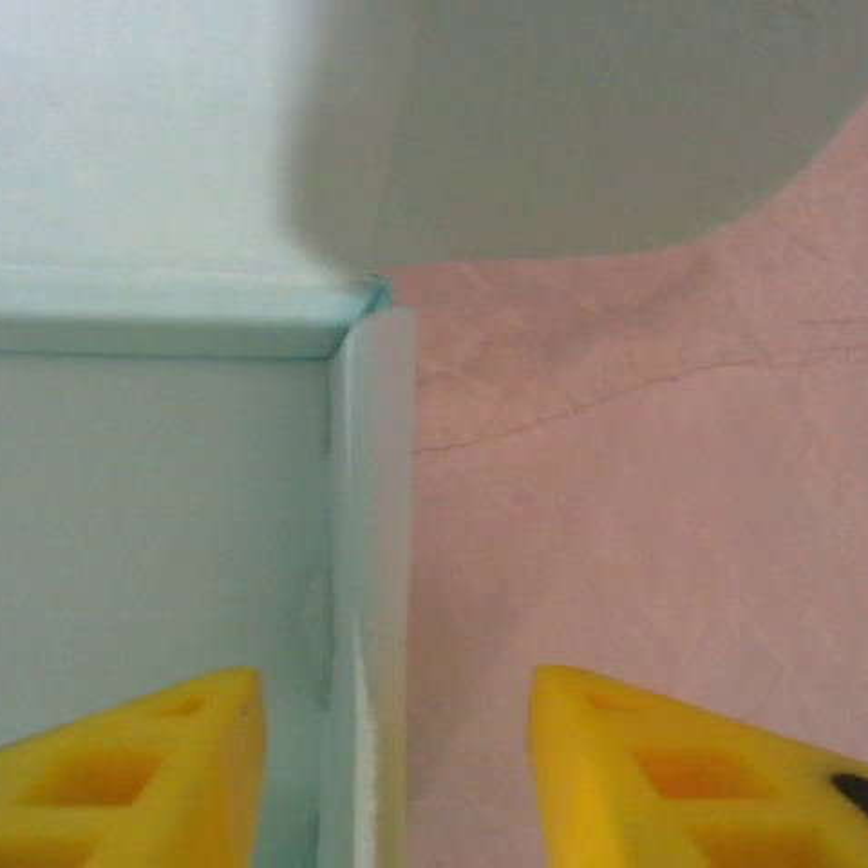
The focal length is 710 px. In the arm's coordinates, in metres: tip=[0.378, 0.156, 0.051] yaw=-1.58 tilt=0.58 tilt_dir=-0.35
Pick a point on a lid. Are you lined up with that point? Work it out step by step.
Lid: at (281, 140)
Where the gripper would land: (365, 665)
Error right in the image: about -0.013 m
Error up in the image: about 0.092 m
Image right, in the arm's axes = (cos(yaw), sin(yaw)) = (cos(-1.58), sin(-1.58)) = (-0.009, -1.000)
Image up, in the arm's axes = (-sin(yaw), cos(yaw)) = (1.000, -0.009)
Move = error right * image right + error up * image up = -0.013 * (-0.009, -1.000) + 0.092 * (1.000, -0.009) = (0.092, 0.012) m
New position = tip + move = (0.378, 0.156) + (0.092, 0.012) = (0.470, 0.168) m
Length of the move = sqrt(0.092^2 + 0.012^2) = 0.093 m
Lined up (within 0.02 m)? 0.093 >= 0.02, so no
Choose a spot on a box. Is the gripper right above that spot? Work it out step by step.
Box: at (113, 357)
Where the gripper would land: (365, 665)
Error right in the image: about -0.041 m
Error up in the image: about 0.052 m
Image right, in the arm's axes = (cos(yaw), sin(yaw)) = (cos(-1.58), sin(-1.58)) = (-0.009, -1.000)
Image up, in the arm's axes = (-sin(yaw), cos(yaw)) = (1.000, -0.009)
Move = error right * image right + error up * image up = -0.041 * (-0.009, -1.000) + 0.052 * (1.000, -0.009) = (0.052, 0.041) m
New position = tip + move = (0.378, 0.156) + (0.052, 0.041) = (0.430, 0.197) m
Length of the move = sqrt(0.052^2 + 0.041^2) = 0.066 m
Lined up (within 0.02 m)? 0.066 >= 0.02, so no
